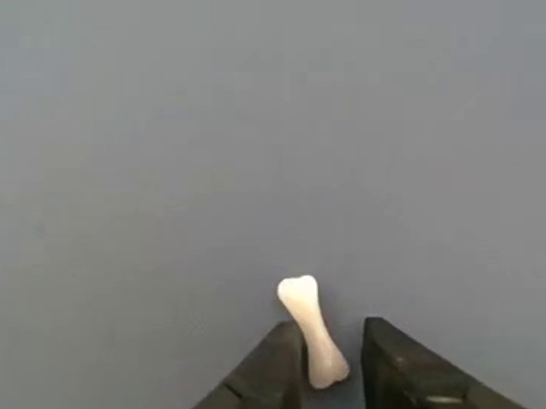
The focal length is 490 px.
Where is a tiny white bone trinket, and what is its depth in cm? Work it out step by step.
Pixel: (311, 333)
Endpoints: (293, 277), (332, 382)
Size in the image = √((332 - 293)² + (382 - 277)²) = 112 px
Physical size ≈ 2.6 cm
Distance from the camera = focal length × physical size / size in the image = 490 × 2.6 / 112 = 11.4 cm
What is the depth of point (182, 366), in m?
0.116
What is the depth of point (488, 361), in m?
0.111
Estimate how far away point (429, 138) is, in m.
0.120
